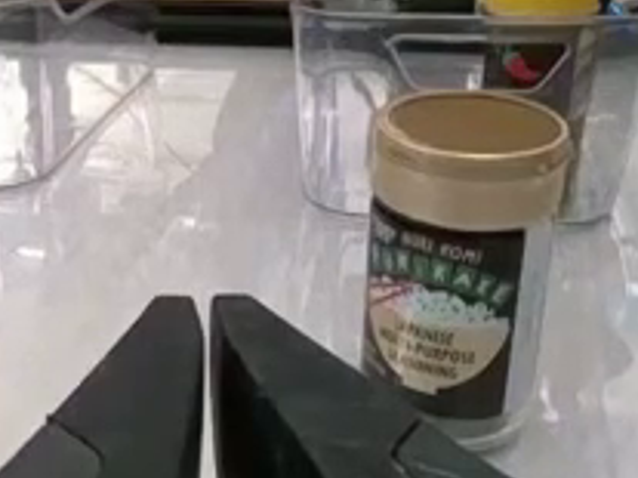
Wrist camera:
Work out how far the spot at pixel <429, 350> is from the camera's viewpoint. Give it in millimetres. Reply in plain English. It's roughly 347 millimetres from the lens.
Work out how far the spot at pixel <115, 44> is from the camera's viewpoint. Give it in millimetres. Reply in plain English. It's roughly 707 millimetres from the lens.
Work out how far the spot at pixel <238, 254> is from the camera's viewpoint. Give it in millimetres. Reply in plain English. It's roughly 476 millimetres from the lens.
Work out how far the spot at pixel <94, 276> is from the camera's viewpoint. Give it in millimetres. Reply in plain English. It's roughly 452 millimetres from the lens.
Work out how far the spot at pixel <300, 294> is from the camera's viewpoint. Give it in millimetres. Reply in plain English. It's roughly 447 millimetres from the lens.
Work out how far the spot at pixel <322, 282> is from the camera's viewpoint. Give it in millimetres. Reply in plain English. It's roughly 459 millimetres from the lens.
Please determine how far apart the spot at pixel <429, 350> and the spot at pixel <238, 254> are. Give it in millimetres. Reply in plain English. Roughly 152 millimetres.
